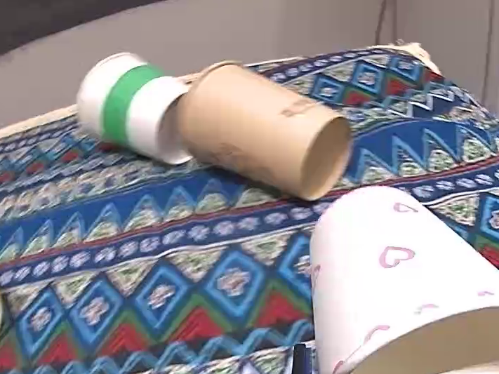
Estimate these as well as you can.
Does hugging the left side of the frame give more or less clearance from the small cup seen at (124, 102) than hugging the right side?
less
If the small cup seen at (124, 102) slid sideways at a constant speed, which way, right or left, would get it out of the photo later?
right
